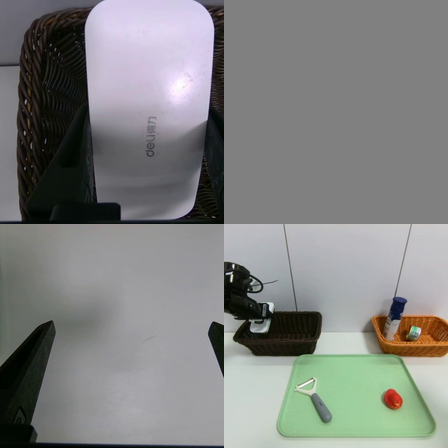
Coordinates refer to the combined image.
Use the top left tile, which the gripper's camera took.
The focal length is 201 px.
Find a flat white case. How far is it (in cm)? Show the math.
Pixel: (147, 103)
Edge pixels: (89, 109), (208, 109)
Size in the image = 208 - 89 = 119 px
Actual size ≈ 6.7 cm
Depth = focal length · actual size / size in the image = 201 · 6.7 / 119 = 11.3 cm
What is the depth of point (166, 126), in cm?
11.4
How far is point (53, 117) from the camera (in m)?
0.16
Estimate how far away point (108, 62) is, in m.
0.10
